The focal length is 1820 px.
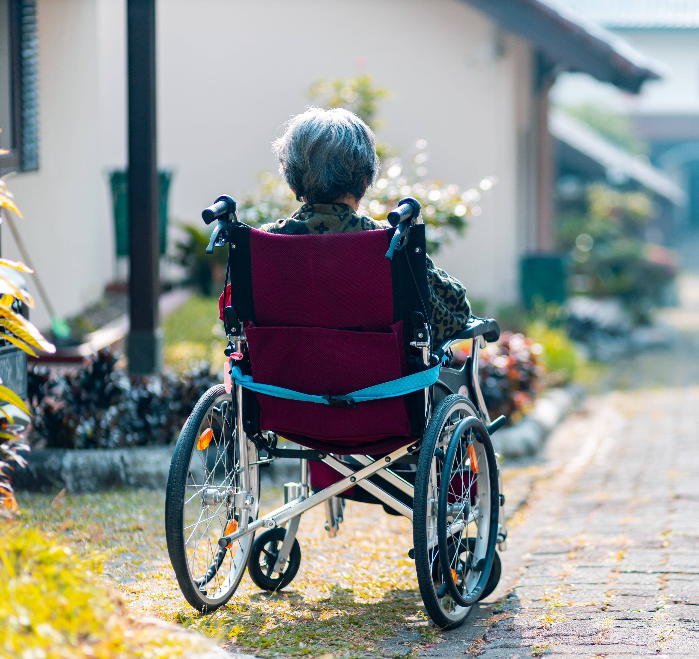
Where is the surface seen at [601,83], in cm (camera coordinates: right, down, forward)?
(272, -265, 1967)

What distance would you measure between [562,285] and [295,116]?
15360 millimetres

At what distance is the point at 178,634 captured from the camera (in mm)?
4187

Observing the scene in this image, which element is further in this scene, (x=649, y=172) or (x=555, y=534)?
(x=649, y=172)

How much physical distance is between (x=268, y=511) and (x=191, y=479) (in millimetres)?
1703

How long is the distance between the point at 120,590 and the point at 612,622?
162 centimetres

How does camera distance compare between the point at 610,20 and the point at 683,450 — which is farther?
the point at 610,20

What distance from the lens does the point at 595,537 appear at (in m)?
8.23

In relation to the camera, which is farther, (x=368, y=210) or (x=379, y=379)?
(x=368, y=210)

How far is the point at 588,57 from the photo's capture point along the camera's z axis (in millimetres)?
18703

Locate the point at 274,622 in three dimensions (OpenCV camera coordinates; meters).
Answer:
(-0.24, 0.93, 5.79)

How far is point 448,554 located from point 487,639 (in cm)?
29

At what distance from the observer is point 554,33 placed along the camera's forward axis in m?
18.5

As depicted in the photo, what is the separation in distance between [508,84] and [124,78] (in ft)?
14.1

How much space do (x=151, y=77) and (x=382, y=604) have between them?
6.66m

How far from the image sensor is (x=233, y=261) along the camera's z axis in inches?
221

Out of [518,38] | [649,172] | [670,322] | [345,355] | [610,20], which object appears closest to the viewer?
[345,355]

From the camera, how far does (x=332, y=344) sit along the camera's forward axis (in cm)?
549

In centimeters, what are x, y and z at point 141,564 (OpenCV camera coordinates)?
(-77, 87, 675)

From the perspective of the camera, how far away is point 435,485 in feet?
18.2

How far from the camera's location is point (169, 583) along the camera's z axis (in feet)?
20.8

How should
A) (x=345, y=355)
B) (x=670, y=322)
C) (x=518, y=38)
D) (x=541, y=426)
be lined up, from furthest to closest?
(x=670, y=322) → (x=518, y=38) → (x=541, y=426) → (x=345, y=355)

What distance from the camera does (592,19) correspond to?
59781 mm
